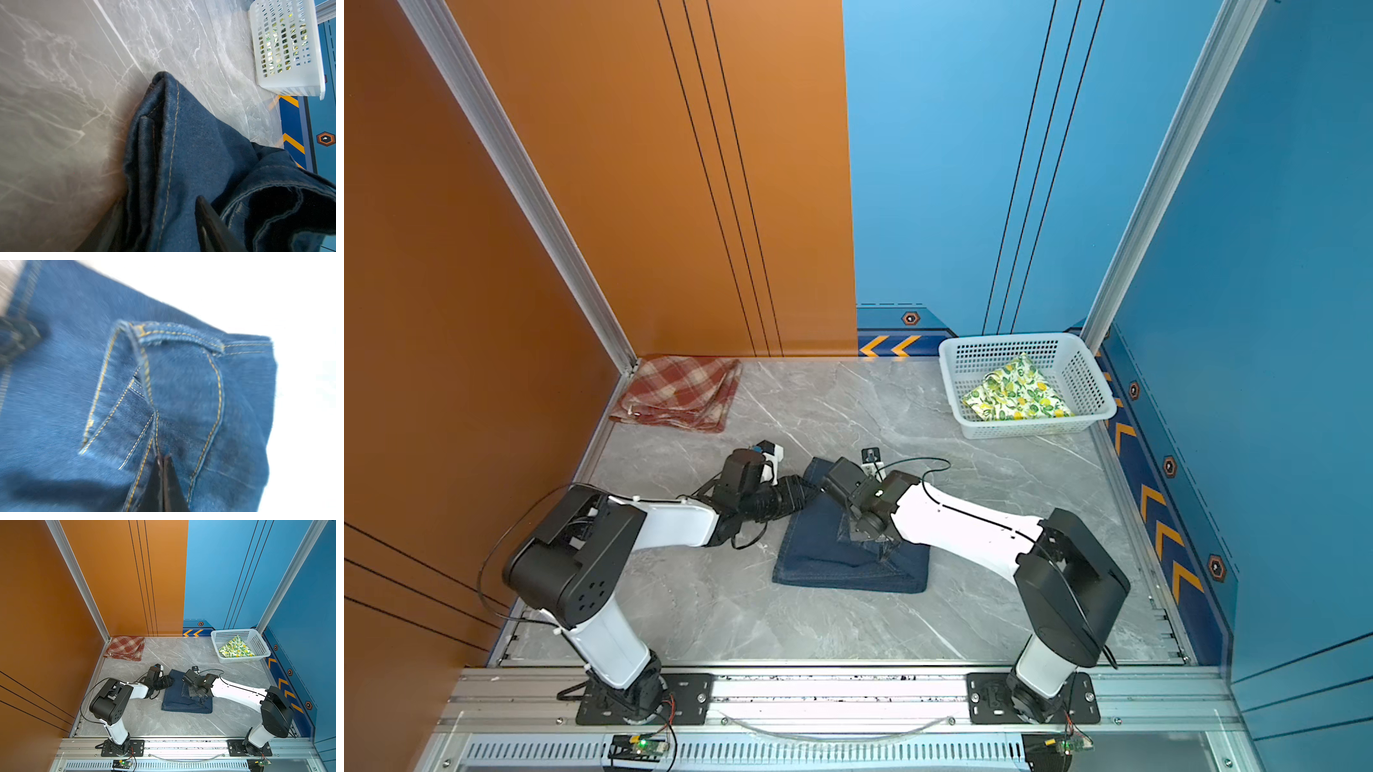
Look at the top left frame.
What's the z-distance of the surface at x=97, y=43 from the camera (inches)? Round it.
Around 4 in.

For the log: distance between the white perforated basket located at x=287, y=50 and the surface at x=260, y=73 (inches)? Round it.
roughly 2 in

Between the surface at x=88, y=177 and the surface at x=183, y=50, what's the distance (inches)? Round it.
Roughly 6 in in a straight line.

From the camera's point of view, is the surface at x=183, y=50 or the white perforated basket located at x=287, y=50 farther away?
The white perforated basket located at x=287, y=50 is further away.

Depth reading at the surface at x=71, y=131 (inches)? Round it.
Approximately 3 in.

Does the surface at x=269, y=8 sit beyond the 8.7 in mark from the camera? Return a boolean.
true

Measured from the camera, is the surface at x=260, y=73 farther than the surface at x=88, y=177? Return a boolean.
true

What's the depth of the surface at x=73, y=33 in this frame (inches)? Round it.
The camera is 3 in from the surface at x=73, y=33.

